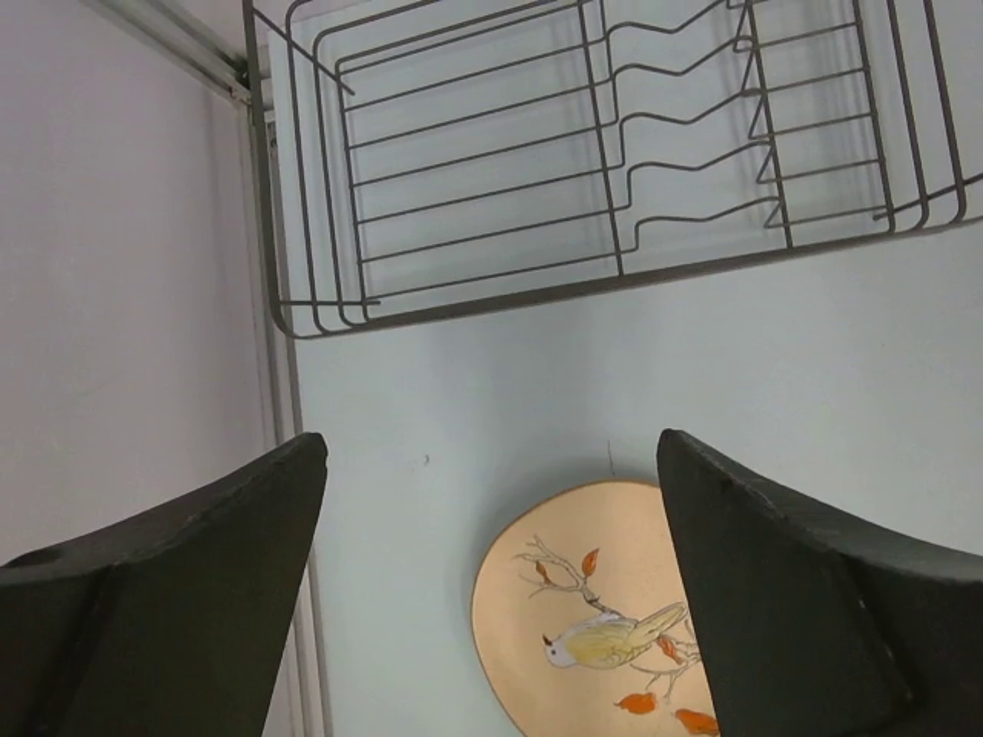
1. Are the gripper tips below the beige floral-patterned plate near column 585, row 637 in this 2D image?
No
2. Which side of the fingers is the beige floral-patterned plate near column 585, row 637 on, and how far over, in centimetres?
Right: 6.5 centimetres
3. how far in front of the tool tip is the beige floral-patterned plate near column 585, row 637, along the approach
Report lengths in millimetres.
43 millimetres
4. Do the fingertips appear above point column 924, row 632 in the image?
Yes
